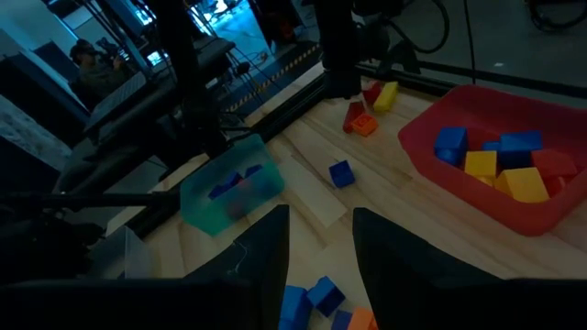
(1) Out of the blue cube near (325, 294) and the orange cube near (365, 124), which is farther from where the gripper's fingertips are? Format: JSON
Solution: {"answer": "orange cube"}
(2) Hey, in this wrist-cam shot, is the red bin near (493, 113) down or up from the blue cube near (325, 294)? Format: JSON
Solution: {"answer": "up"}
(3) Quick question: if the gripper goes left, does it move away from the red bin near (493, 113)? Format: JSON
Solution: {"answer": true}
